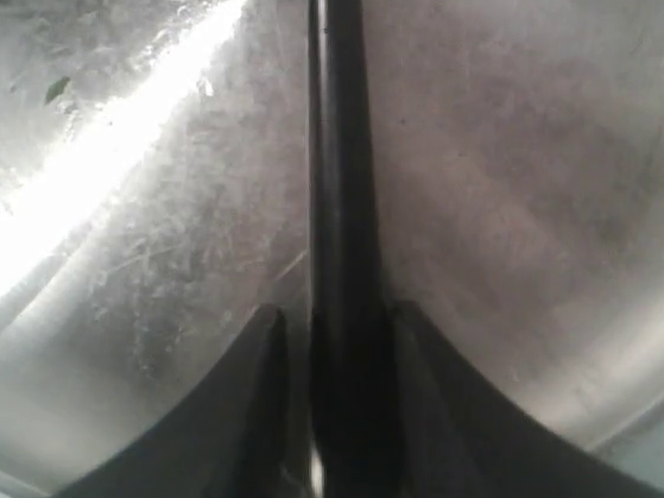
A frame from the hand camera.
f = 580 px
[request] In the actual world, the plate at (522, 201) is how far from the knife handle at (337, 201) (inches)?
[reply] 1.5 in
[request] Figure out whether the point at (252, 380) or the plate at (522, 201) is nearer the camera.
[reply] The point at (252, 380)
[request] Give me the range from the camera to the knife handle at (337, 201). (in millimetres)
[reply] 126 mm
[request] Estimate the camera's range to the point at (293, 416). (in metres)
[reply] 0.124 m
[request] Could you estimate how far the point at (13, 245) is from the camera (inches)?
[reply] 4.7 in
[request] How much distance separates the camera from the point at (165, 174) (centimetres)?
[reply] 12.1 cm
